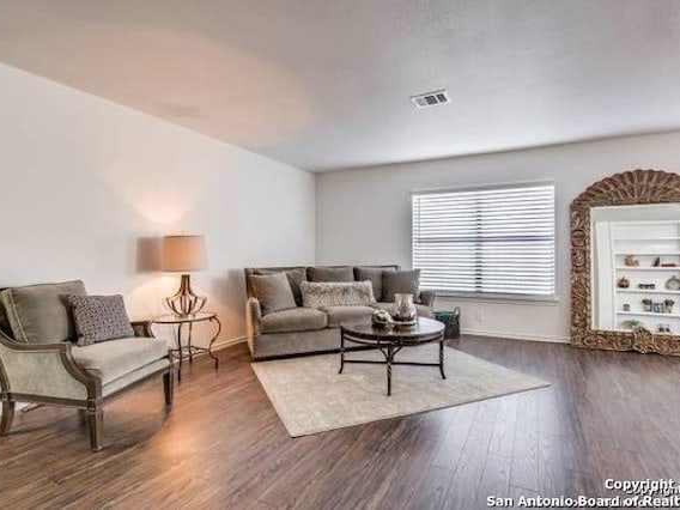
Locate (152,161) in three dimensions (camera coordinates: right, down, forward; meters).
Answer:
(-1.85, -0.93, 3.98)

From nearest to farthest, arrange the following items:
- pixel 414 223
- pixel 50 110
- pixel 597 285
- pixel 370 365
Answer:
pixel 50 110 < pixel 370 365 < pixel 597 285 < pixel 414 223

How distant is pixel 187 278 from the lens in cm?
405

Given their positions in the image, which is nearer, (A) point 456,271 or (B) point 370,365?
(B) point 370,365

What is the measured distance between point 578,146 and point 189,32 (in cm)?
458

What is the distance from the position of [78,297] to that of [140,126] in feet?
6.03

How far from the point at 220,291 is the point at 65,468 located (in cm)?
275

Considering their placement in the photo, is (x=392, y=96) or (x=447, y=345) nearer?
(x=392, y=96)

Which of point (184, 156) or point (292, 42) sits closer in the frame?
point (292, 42)

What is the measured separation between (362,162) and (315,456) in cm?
445

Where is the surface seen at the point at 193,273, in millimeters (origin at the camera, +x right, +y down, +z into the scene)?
(-1615, 204, 4449)

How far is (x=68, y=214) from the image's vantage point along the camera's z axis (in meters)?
3.25

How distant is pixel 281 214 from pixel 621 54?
4.27 meters

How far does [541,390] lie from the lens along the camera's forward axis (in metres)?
3.32

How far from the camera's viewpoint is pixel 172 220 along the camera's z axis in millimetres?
4201

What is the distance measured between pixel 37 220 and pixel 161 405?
167 centimetres

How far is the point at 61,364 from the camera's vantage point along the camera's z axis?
2.35 meters

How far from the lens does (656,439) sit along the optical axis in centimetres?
245

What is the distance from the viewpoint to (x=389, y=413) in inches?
112

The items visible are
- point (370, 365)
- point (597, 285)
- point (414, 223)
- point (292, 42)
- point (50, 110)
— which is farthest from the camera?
point (414, 223)

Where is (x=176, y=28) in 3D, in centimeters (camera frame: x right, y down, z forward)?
(-95, -132, 235)

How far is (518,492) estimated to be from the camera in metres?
1.92

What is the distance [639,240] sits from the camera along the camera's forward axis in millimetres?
4717
